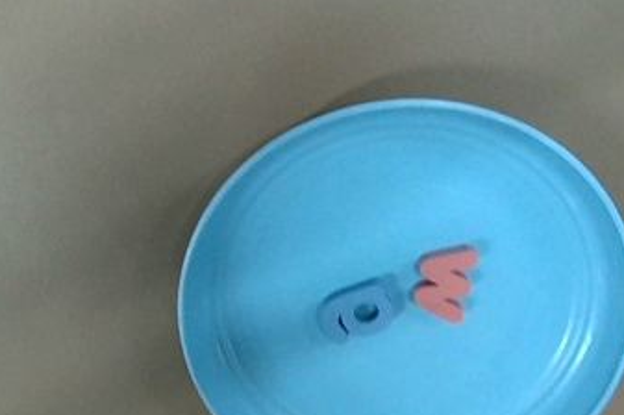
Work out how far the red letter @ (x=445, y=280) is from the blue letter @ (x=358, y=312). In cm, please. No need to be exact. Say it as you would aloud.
four centimetres
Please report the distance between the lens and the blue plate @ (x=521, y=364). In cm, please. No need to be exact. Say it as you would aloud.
thirty-three centimetres
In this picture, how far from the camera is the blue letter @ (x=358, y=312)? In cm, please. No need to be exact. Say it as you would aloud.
thirty-three centimetres
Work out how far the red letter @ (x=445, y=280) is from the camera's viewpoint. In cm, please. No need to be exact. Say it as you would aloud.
thirty-two centimetres
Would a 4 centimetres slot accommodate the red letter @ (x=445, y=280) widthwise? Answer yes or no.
yes
